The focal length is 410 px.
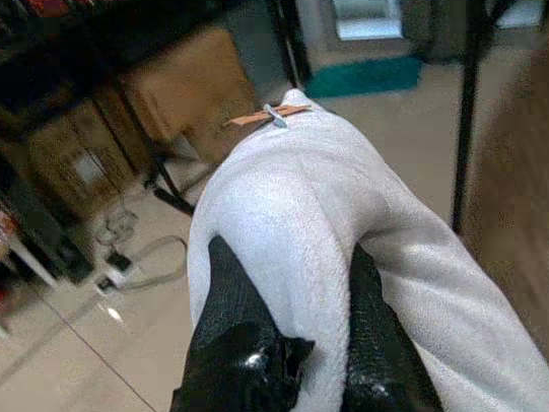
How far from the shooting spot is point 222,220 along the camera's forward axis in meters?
0.075

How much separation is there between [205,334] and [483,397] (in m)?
0.063

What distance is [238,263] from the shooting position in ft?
0.225

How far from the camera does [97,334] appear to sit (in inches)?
43.74

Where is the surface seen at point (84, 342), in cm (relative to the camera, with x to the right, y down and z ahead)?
(-52.4, 37.7, 110.5)

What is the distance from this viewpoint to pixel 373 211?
9.9cm

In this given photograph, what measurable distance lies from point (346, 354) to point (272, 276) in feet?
0.050

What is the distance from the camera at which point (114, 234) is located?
143.0 centimetres

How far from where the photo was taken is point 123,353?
104.1 cm

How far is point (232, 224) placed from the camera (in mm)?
71

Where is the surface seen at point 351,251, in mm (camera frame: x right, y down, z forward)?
(13, 8, 69)

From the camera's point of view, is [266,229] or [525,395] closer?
[266,229]

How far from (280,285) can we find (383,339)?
0.054 ft

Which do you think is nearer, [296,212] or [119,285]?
[296,212]

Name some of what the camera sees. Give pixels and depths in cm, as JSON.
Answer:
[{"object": "grey cloth", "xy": [335, 212], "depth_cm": 7.4}]

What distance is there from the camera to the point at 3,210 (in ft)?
3.709

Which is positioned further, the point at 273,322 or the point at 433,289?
the point at 433,289
